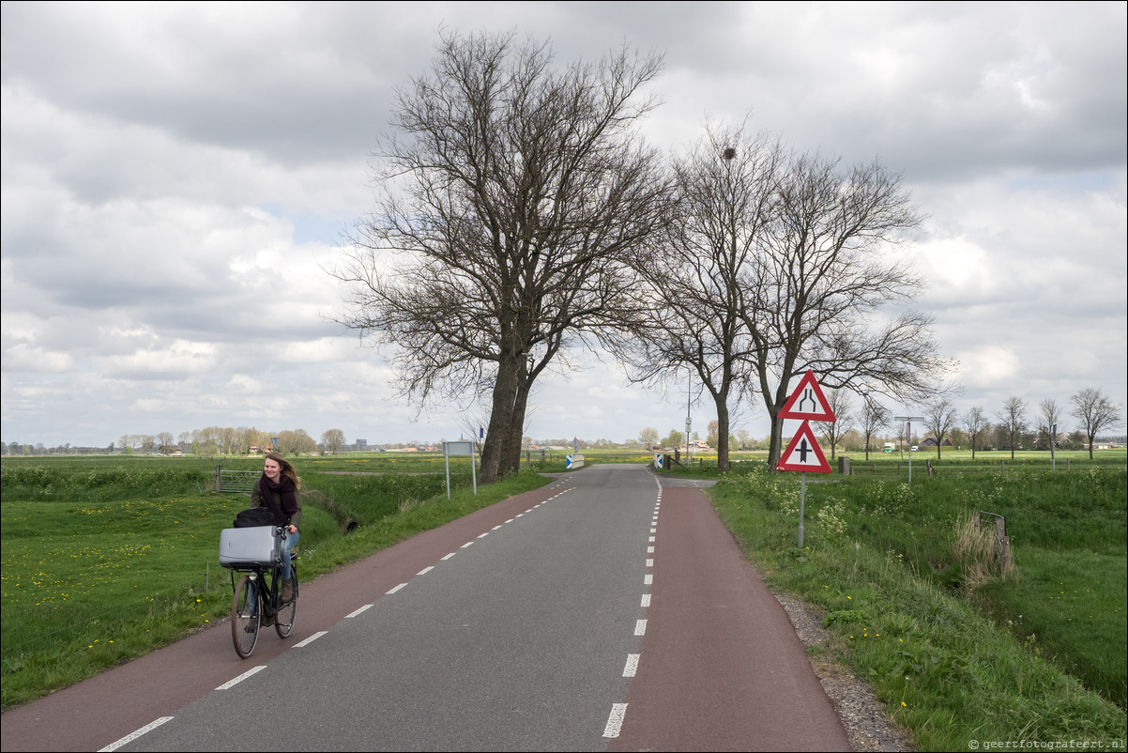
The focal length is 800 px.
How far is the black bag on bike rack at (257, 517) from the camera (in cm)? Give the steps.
Edges: (233, 521), (274, 518)
Actual span ≈ 39.9 cm
Apparent span = √((274 − 233)² + (521 − 518)²) = 41 px
Depth = focal length × actual span / apparent span = 800 × 39.9 / 41 = 778.5 cm
